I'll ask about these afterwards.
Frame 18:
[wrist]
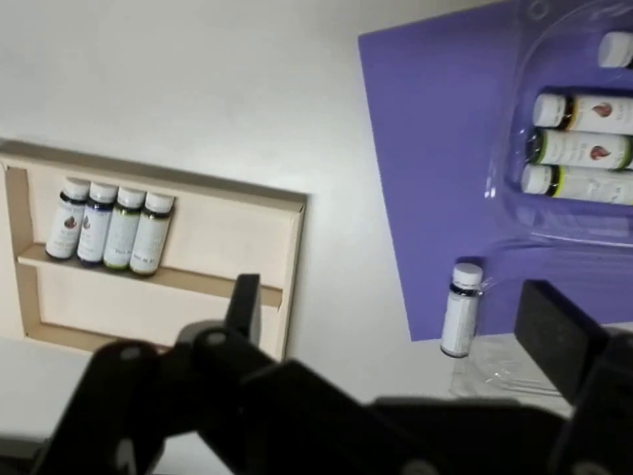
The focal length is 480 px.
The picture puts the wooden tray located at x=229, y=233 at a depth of 42 centimeters.
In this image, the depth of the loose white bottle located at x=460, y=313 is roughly 40 centimeters.
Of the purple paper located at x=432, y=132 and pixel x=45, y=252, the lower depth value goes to the purple paper located at x=432, y=132.
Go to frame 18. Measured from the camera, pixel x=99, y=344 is 47 centimeters away.
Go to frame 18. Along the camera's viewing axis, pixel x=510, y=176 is 37 centimeters out.
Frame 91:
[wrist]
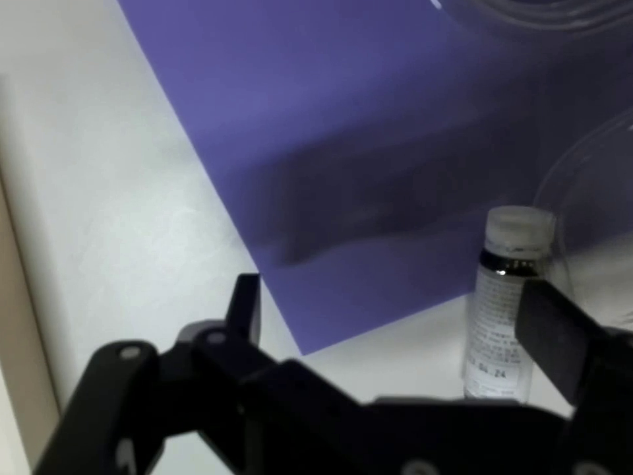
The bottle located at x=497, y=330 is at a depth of 19 centimeters.
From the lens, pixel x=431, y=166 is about 18 centimeters away.
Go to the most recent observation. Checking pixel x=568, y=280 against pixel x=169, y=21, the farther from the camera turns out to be pixel x=568, y=280.
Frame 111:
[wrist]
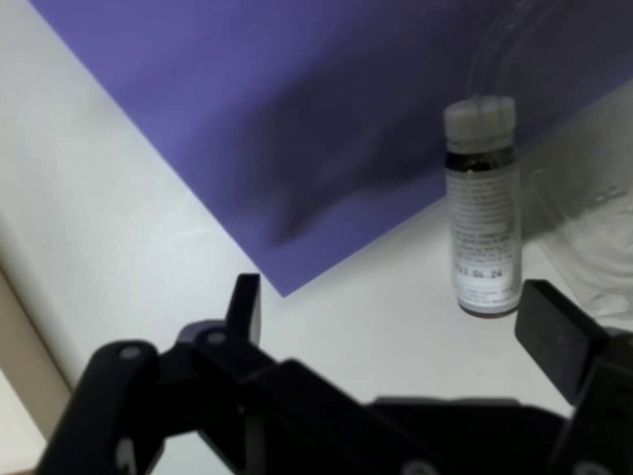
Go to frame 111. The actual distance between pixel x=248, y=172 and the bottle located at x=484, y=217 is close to 9 centimeters.
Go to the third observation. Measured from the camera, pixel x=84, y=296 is 21 centimeters away.
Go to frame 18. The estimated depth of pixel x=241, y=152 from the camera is 39 centimeters.
